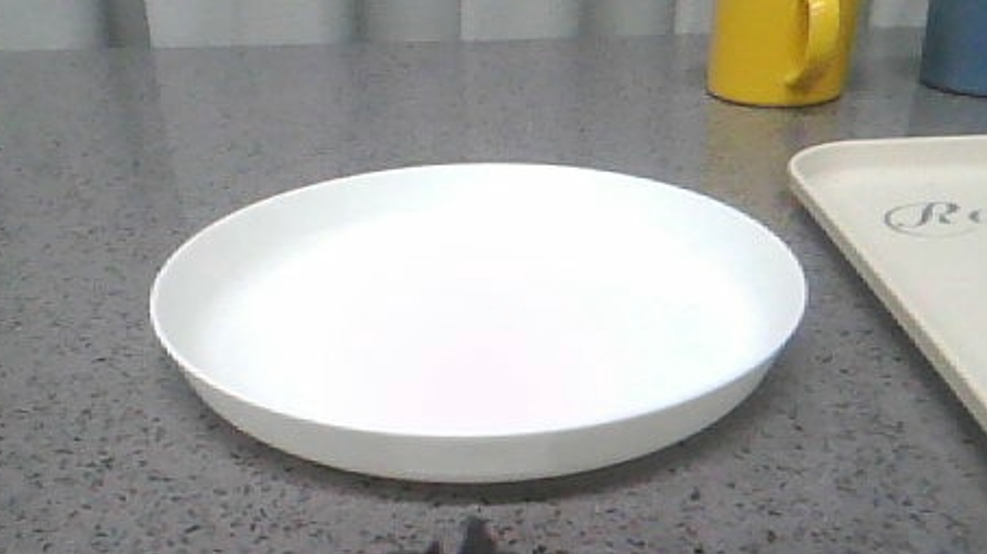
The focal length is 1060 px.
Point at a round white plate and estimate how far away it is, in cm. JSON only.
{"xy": [477, 309], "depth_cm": 33.4}
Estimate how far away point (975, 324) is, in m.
0.310
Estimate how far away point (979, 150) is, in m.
0.425
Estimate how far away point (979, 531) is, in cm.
22.9
